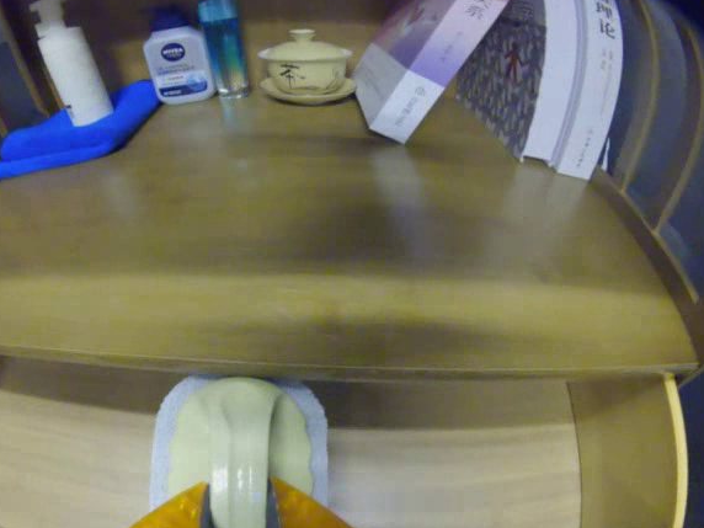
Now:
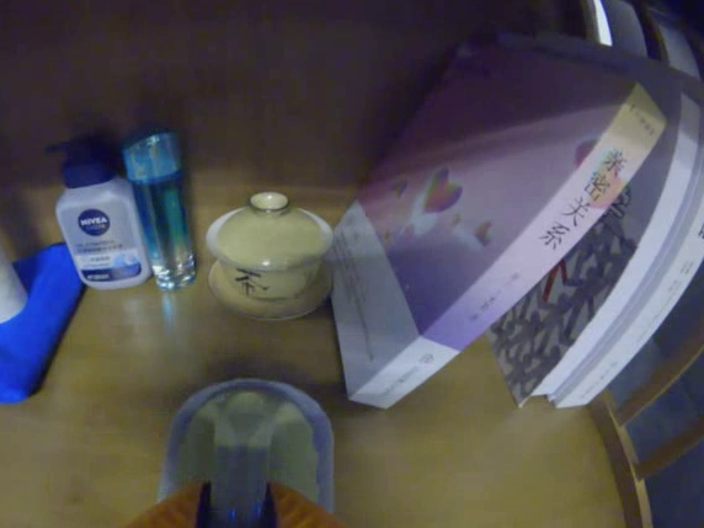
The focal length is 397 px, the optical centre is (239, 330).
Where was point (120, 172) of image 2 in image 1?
[194, 21]
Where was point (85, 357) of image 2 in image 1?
[162, 133]
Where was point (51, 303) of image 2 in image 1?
[132, 109]
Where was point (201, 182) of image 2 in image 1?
[253, 30]
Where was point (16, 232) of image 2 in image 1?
[109, 75]
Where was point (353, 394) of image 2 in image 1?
[373, 124]
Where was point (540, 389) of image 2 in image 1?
[532, 140]
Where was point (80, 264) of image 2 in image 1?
[159, 83]
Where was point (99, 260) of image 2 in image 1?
[174, 79]
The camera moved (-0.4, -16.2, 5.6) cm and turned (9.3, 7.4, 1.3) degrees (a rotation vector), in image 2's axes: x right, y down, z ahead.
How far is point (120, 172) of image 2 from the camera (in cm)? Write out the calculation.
Same point in image 1: (194, 21)
Lens distortion: too large to triangulate
Depth by eye ≈ 24.2 cm
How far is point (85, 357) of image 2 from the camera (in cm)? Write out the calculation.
Same point in image 1: (162, 133)
Lens distortion: too large to triangulate
Depth by eye ≈ 25.3 cm
